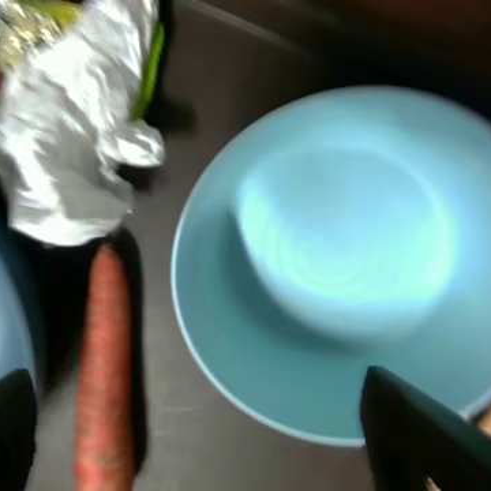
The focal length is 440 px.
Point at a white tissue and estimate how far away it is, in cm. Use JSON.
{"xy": [57, 137], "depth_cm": 16.5}
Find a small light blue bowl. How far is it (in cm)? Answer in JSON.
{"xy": [370, 239], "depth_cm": 18.4}
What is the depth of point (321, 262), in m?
0.19
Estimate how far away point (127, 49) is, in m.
0.16
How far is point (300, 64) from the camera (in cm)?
17.6
